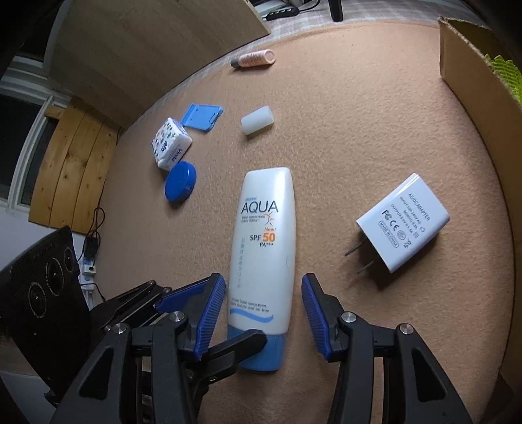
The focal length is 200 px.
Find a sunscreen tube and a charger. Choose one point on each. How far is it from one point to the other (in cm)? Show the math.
Sunscreen tube: at (262, 247), depth ≈ 12.3 cm
Charger: at (403, 224), depth ≈ 8.5 cm
Offset in the image plane ≈ 7.3 cm
Depth offset = 12.3 − 8.5 = 3.8 cm
Straight-line distance = √(offset in the image plane² + depth offset²) = √(7.3² + 3.8²) = 8.2 cm
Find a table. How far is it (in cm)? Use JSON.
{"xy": [359, 114], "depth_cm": 12.6}
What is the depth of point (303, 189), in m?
0.143
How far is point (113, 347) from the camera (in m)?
0.050
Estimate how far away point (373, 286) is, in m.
0.107
